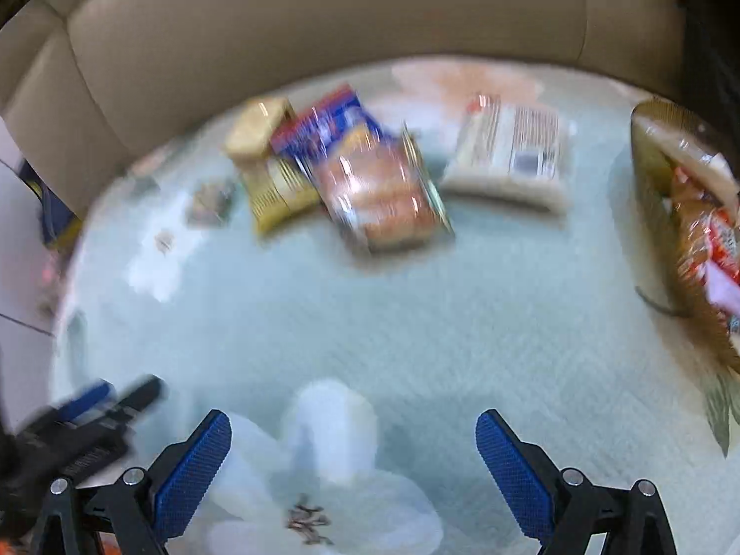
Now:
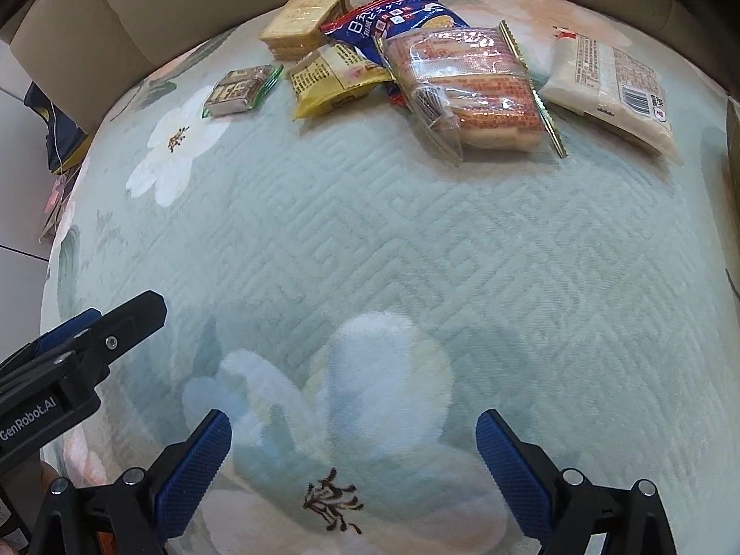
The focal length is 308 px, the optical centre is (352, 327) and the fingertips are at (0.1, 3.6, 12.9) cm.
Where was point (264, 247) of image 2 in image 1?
[239, 337]
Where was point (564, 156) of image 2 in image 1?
[457, 237]
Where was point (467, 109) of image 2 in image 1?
[371, 224]
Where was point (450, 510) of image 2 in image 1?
[399, 522]
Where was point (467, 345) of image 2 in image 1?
[386, 397]
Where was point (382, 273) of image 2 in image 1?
[323, 352]
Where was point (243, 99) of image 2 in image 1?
[215, 214]
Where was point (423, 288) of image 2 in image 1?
[351, 361]
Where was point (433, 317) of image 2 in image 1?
[360, 380]
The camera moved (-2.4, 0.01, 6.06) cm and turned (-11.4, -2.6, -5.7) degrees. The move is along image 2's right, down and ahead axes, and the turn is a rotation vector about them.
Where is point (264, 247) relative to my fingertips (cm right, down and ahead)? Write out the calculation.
Same point in image 1: (239, 337)
Lens distortion: too large to triangulate
Depth by eye ~ 16.3 cm
Right of the camera ~ -5.0 cm
Down from the camera ~ -4.5 cm
From the fingertips = (right, down, depth) - fingertips = (-5.0, -4.5, 16.3) - (0.1, 3.6, 12.9) = (-5.1, -8.1, 3.4) cm
Would the fingertips close on that exact spot? no
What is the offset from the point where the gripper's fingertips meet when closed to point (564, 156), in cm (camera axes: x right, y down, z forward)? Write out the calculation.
Same point in image 1: (457, 237)
Lens distortion: too large to triangulate
Depth by eye ~ 11.2 cm
Right of the camera ~ 11.0 cm
Down from the camera ~ -8.8 cm
From the fingertips = (right, down, depth) - fingertips = (11.0, -8.8, 11.2) - (0.1, 3.6, 12.9) = (10.9, -12.4, -1.7) cm
Would the fingertips close on that exact spot? no
